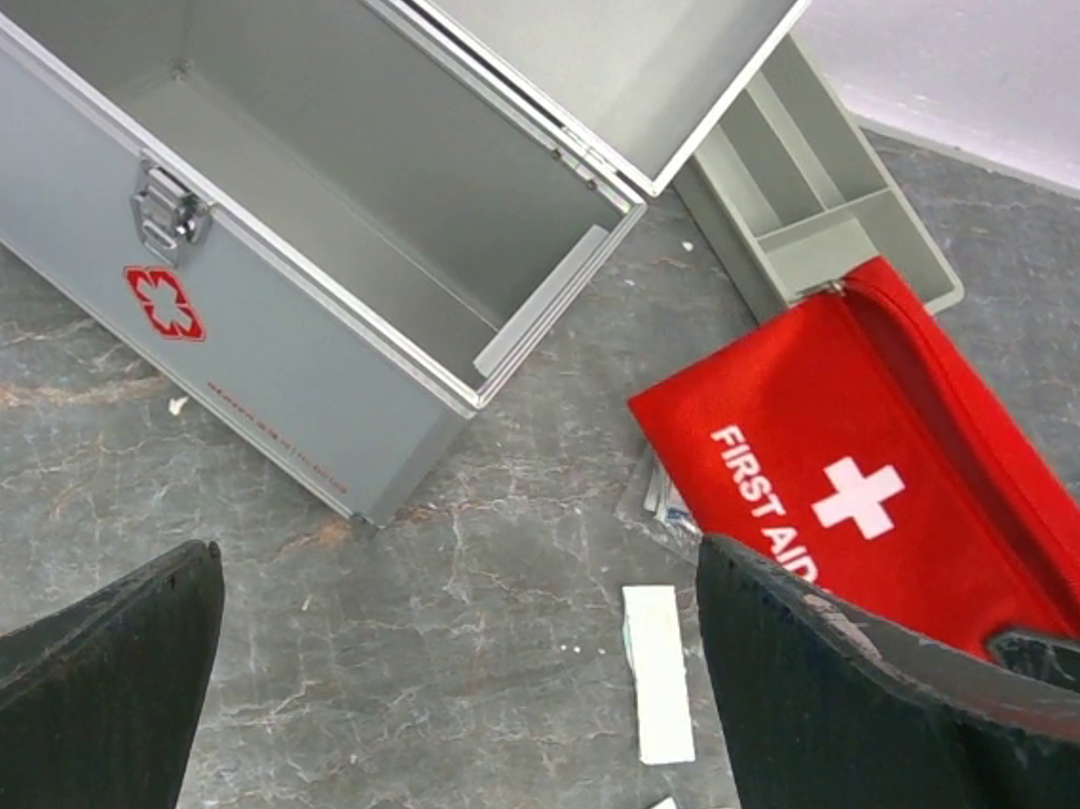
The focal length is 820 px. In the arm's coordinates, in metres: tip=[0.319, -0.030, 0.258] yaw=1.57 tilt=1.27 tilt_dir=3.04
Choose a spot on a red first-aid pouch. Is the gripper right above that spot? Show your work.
Red first-aid pouch: pixel (847, 454)
Going straight down, the gripper lands at: (306, 687)
Gap right in the picture ≈ 0.211 m
Gap up in the picture ≈ 0.088 m
Picture right, in the arm's axes = (cos(yaw), sin(yaw)) = (cos(1.57), sin(1.57)) = (0.001, 1.000)
Picture up, in the arm's axes = (-sin(yaw), cos(yaw)) = (-1.000, 0.001)
Move = gap right * picture right + gap up * picture up = 0.211 * (0.001, 1.000) + 0.088 * (-1.000, 0.001) = (-0.088, 0.211) m
Target = tip + move = (0.319, -0.030) + (-0.088, 0.211) = (0.231, 0.181) m
Distance to move = sqrt((-0.088)^2 + 0.211^2) = 0.229 m
Lined up (within 0.02 m)? 0.229 >= 0.02, so no
